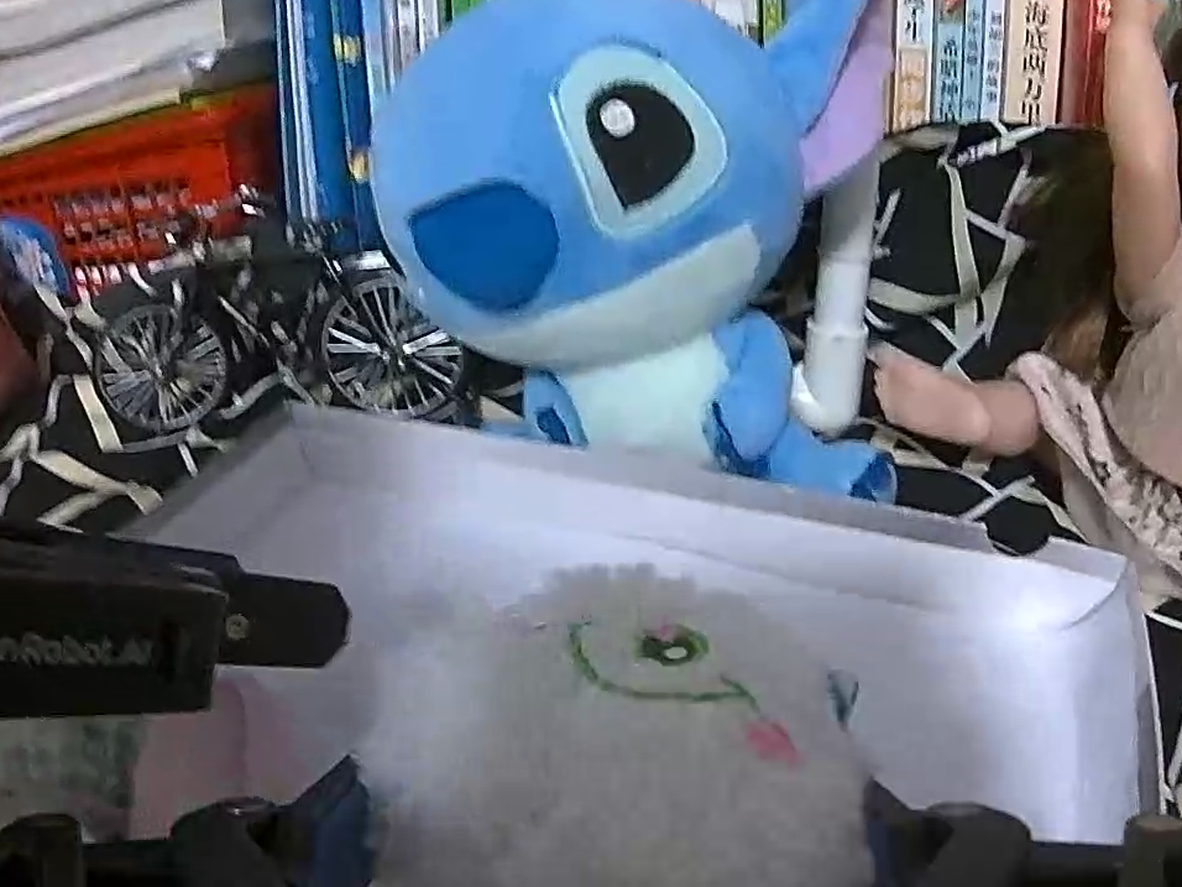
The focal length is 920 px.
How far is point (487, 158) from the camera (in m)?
0.23
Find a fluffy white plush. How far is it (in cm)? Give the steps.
Pixel: (612, 781)
Edge pixels: (376, 809), (865, 770)
Size in the image = √((865 − 376)² + (809 − 770)²) = 491 px
Real size ≈ 6.5 cm
Depth = focal length × real size / size in the image = 920 × 6.5 / 491 = 12.2 cm
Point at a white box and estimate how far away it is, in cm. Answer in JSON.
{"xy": [1004, 676], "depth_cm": 24.7}
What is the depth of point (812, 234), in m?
0.34
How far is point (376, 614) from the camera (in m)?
0.28
